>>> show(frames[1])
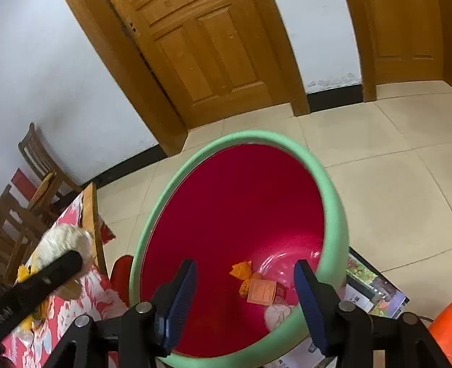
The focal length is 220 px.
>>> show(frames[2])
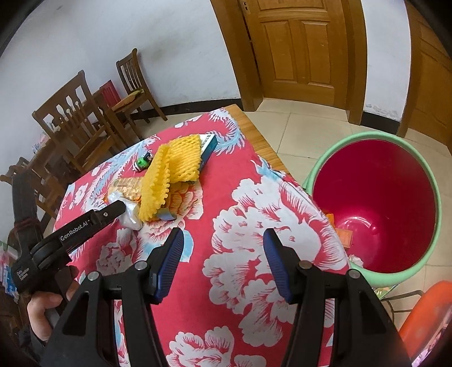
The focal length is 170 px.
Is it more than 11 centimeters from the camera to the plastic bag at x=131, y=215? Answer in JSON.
{"answer": true}
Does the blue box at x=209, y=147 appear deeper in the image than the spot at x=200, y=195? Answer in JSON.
{"answer": true}
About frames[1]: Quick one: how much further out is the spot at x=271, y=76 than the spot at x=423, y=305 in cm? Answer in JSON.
{"answer_cm": 90.3}
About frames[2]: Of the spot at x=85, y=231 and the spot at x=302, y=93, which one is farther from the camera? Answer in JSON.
{"answer": "spot at x=302, y=93"}
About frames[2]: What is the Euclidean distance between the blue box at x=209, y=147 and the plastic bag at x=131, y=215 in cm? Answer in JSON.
{"answer_cm": 15.0}
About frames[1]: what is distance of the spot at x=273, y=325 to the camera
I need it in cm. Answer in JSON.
{"answer_cm": 29.4}
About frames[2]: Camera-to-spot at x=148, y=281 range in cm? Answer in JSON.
{"answer_cm": 6.9}
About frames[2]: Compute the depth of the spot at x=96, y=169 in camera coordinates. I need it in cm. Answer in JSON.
{"answer_cm": 38.5}
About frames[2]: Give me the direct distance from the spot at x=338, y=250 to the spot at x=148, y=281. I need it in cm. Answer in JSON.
{"answer_cm": 16.0}
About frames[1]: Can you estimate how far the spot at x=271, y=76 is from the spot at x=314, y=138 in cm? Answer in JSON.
{"answer_cm": 53.9}
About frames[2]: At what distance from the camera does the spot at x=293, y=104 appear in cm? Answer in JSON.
{"answer_cm": 129.9}
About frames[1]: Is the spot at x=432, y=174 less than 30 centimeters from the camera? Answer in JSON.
{"answer": false}
